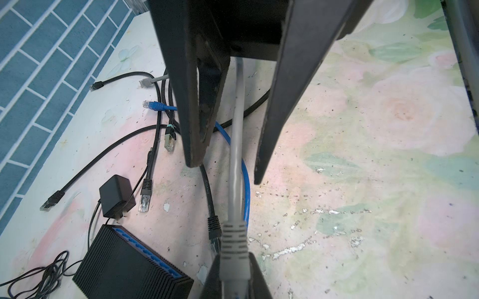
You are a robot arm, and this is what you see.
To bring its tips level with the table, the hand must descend 0.088 m.
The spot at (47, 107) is 0.041 m above the table.
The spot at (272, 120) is 0.128 m above the table.
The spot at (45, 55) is 0.093 m above the table.
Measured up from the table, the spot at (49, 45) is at 0.097 m.
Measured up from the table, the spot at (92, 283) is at 0.028 m.
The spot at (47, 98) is 0.050 m above the table.
